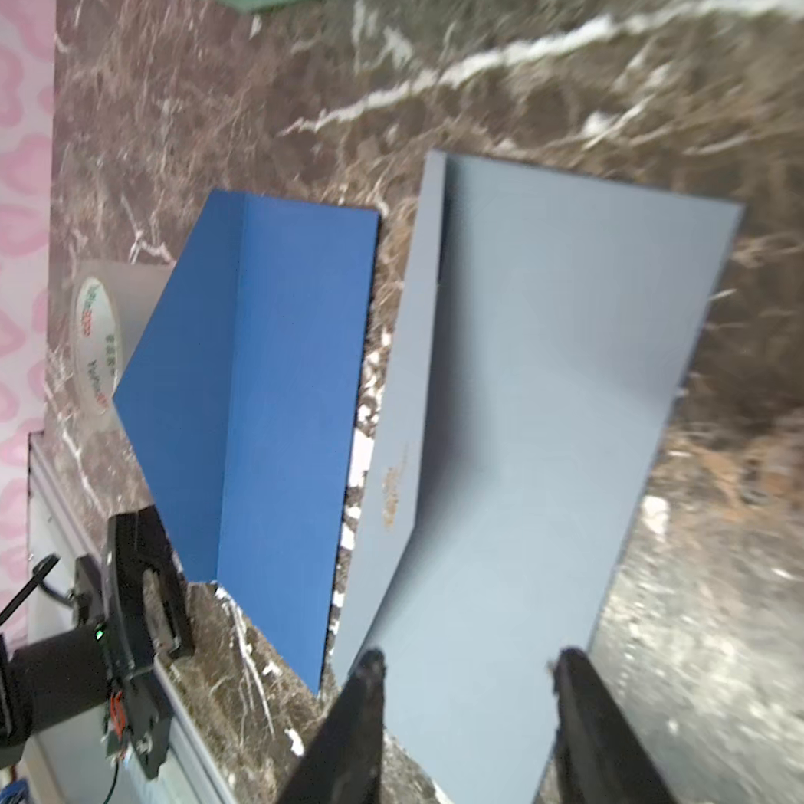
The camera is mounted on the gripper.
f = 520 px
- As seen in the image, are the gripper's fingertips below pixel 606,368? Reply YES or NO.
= YES
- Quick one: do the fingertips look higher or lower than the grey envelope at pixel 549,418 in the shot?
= lower
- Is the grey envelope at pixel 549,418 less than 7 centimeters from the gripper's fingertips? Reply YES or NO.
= NO
